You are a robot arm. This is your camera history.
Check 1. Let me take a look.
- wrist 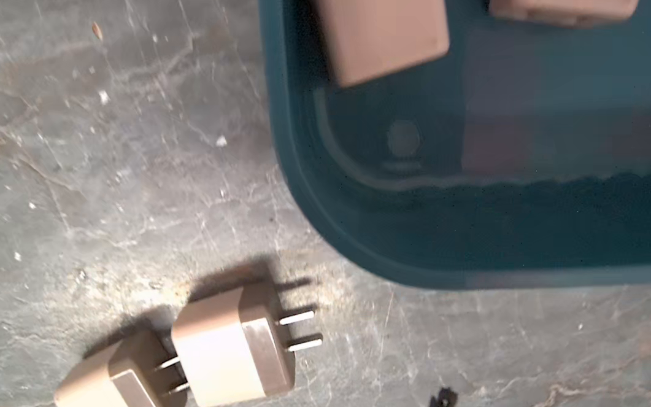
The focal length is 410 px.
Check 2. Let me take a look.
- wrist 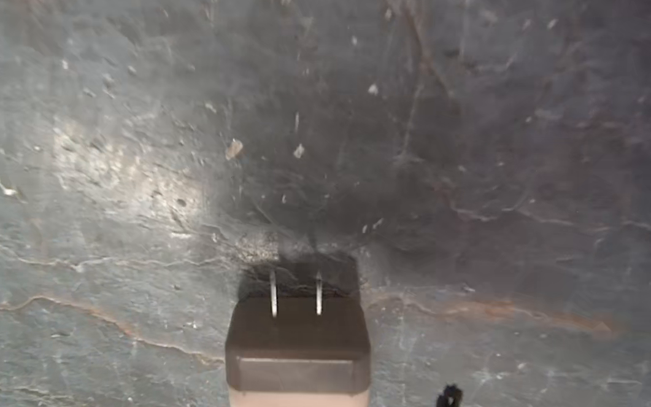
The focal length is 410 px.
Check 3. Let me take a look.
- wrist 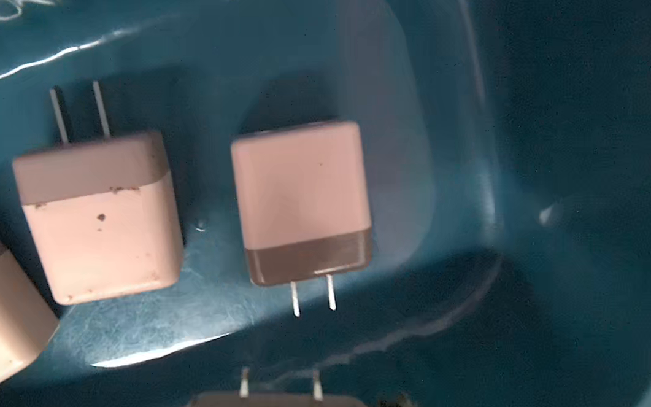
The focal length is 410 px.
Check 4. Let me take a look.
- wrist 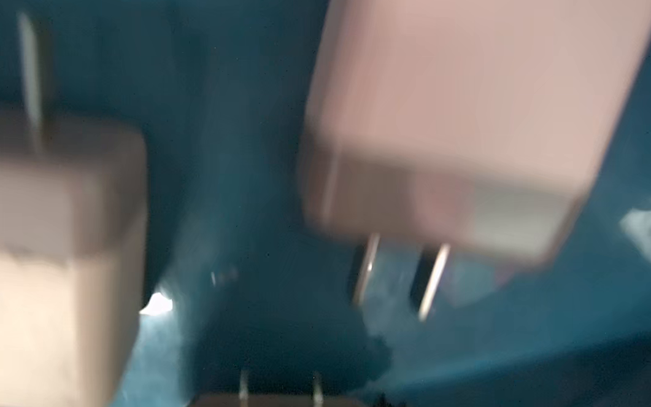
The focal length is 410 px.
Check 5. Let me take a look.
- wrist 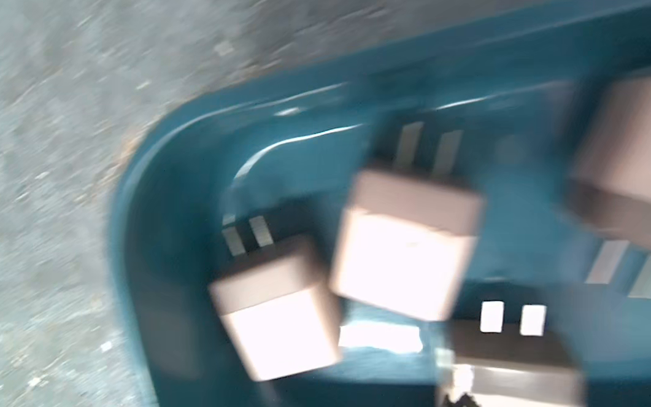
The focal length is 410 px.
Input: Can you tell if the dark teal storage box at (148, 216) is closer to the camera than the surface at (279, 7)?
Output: Yes.
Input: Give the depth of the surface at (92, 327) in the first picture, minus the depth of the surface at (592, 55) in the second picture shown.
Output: 6.9 cm.
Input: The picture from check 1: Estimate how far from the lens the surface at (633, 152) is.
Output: About 19.3 cm.
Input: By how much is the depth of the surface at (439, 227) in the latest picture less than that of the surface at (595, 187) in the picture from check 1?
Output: 4.8 cm.
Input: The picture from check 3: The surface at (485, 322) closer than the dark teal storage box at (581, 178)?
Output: No.
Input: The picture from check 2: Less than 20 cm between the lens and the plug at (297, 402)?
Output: Yes.
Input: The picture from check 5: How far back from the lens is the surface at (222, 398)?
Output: About 16.5 cm.
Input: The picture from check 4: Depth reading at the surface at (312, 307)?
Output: About 9.9 cm.
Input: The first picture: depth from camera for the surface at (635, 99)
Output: About 18.9 cm.
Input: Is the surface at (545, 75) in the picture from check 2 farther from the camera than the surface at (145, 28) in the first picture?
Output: No.
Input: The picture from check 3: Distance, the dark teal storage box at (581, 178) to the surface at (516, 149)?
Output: About 2.7 cm.
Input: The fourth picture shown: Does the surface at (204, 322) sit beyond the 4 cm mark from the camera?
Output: Yes.
